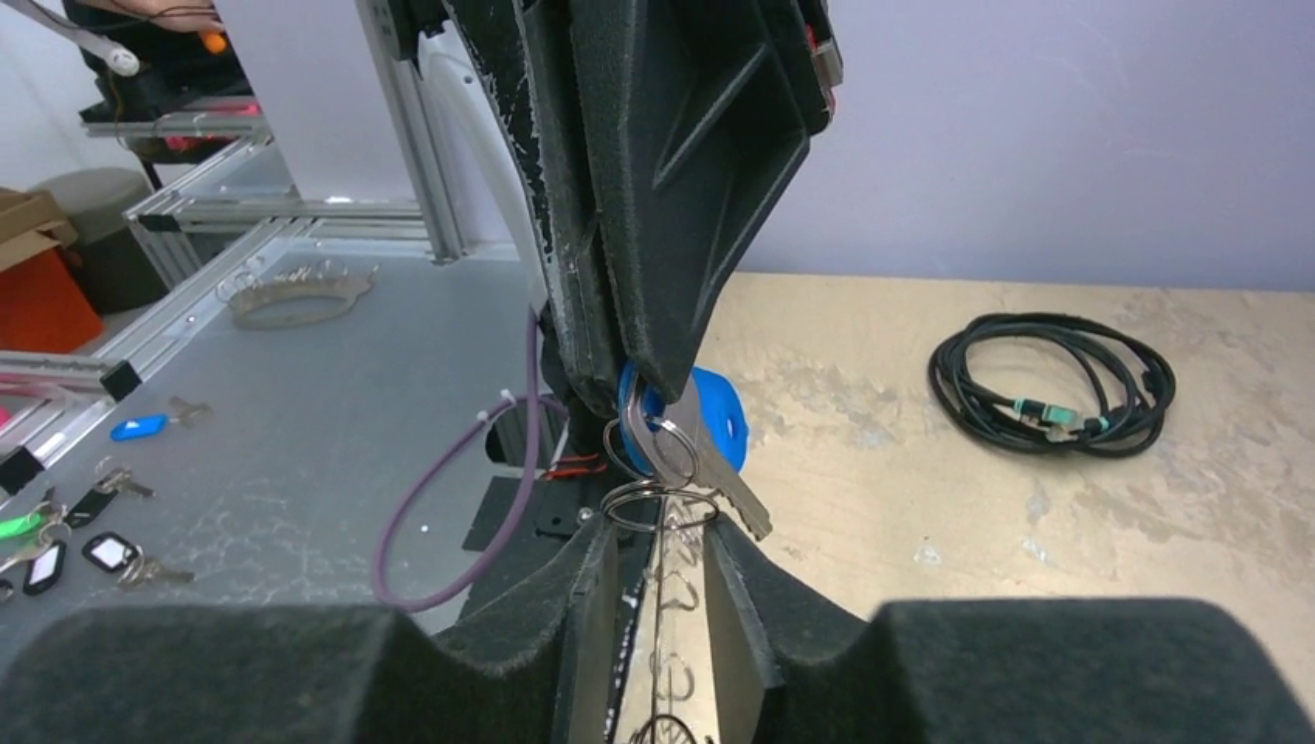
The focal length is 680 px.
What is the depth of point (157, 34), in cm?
128.5
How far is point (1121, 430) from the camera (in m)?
0.48
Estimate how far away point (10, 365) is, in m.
0.63
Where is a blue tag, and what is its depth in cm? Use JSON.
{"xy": [143, 427], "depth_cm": 57.3}
